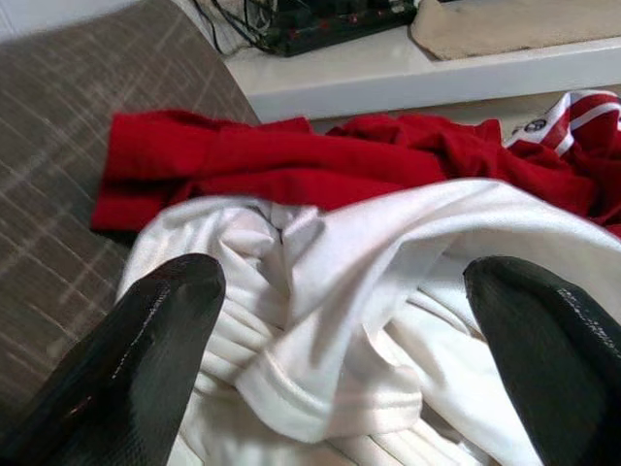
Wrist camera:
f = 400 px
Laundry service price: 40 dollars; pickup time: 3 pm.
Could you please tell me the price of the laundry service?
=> The laundry service costs 40 dollars.
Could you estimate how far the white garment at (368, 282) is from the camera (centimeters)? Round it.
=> 12
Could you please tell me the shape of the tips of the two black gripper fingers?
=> Rounded and blunt
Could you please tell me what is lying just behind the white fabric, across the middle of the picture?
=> It is a crumpled piece of red fabric.
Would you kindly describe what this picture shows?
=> Two black gripper fingers reach toward a crumpled white cloth, with red fabric behind it, a brown patterned surface on the left, and a white ledge holding a dark object with cables at the top.
